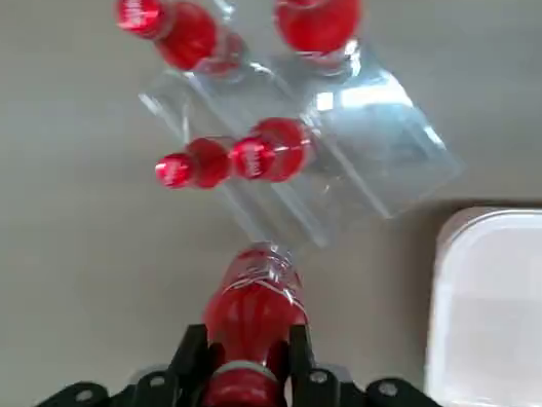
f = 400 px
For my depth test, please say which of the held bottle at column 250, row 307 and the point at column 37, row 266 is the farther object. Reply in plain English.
Of the pair the held bottle at column 250, row 307 and the point at column 37, row 266, the one farther out is the point at column 37, row 266.

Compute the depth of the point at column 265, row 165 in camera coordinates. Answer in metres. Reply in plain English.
The point at column 265, row 165 appears at a camera distance of 0.241 metres.

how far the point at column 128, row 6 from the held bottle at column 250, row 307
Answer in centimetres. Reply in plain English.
The segment joining the point at column 128, row 6 and the held bottle at column 250, row 307 has a length of 19.3 centimetres.

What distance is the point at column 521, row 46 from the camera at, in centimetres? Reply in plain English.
The estimated depth of the point at column 521, row 46 from the camera is 42.4 centimetres.

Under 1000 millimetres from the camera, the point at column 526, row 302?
yes

